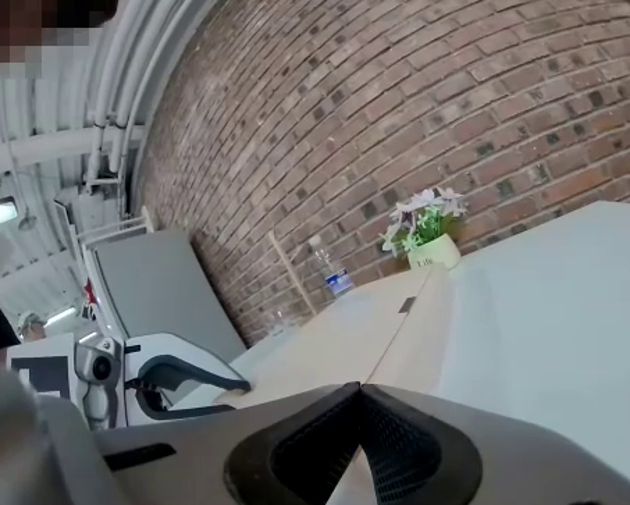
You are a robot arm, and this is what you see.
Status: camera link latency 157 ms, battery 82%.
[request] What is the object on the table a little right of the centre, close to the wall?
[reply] It is a small pale green pot holding light-coloured flowers and green leaves.
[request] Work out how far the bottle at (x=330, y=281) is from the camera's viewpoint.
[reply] 0.552 m
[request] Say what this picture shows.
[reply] A tilted view over a gripper shows a pale tabletop with a flower pot and a clear plastic bottle in front of a brick wall.
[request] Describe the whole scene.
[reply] The camera looks past a grey and black gripper at pale table surfaces beside a brick wall, with a flower pot and a clear plastic bottle near the wall. On the left are a grey panel and some white and black equipment. White pipes and ceiling lights are visible beyond them, and the whole view is tilted.
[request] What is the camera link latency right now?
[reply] The camera link latency is 157 ms.
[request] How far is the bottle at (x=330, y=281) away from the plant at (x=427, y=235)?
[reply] 0.272 m
